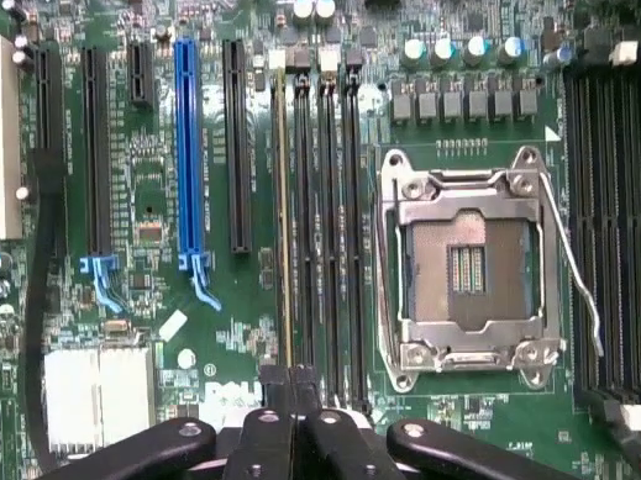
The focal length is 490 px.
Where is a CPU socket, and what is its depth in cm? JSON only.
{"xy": [468, 270], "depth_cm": 20.5}
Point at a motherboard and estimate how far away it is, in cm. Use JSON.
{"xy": [320, 152], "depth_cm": 20.9}
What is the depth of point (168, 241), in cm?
21.4
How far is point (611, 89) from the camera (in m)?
0.202
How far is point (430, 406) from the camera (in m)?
0.208
